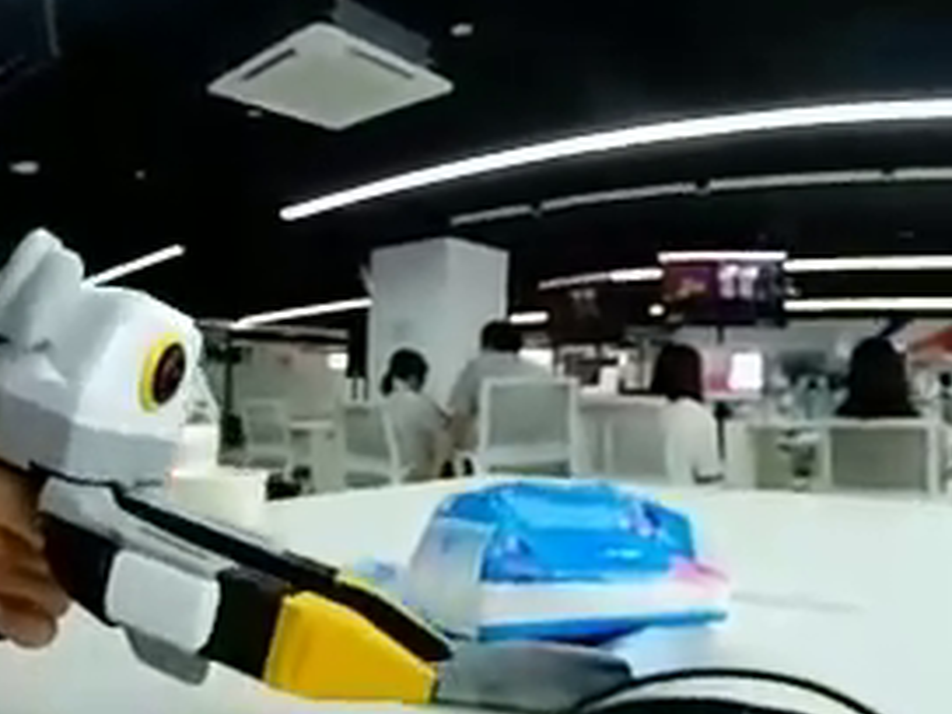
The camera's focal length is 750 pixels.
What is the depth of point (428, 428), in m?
3.845
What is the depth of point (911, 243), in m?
5.337
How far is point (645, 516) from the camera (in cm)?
36.8
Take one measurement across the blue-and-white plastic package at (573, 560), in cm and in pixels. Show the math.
Physical span ≈ 13.5 cm
Edge pixels: (414, 560), (698, 560)
Span in the image = 698 - 414 = 284 px
